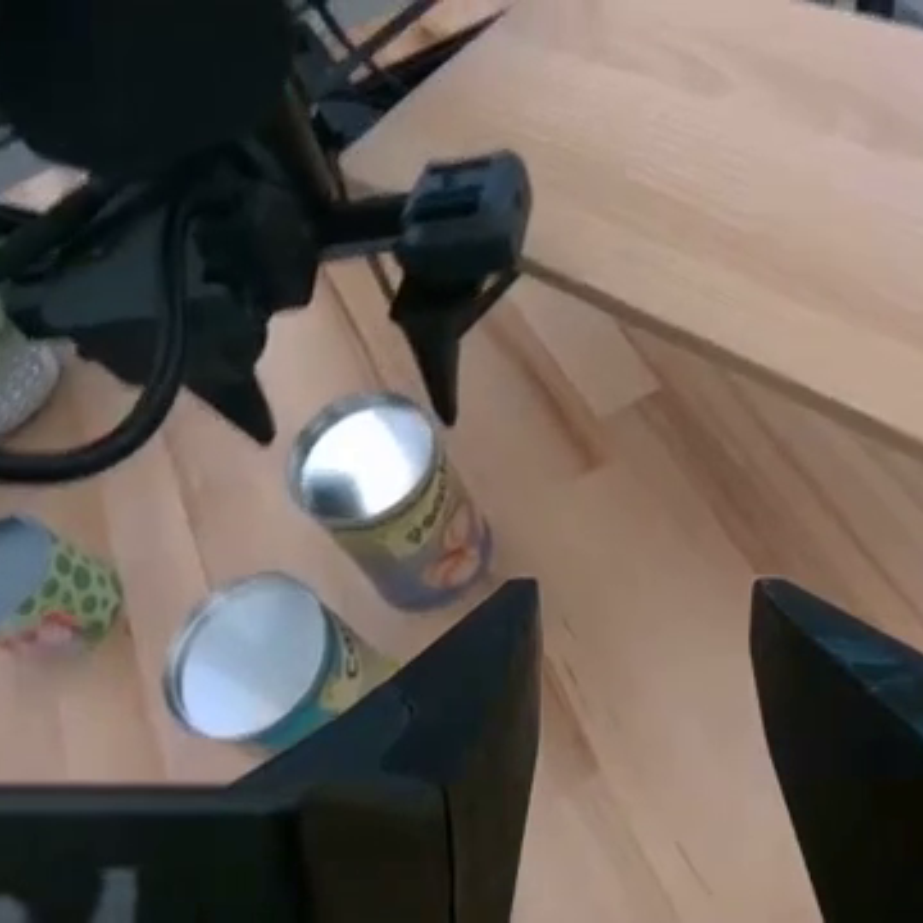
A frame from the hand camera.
**Question:** What does the can @ 375,485 measure across? Roughly is fine.
**Answer:** 6 cm

**Question:** Sanity check: how long is the can @ 375,485 really? Roughly is fine.
**Answer:** It's about 11 cm long.

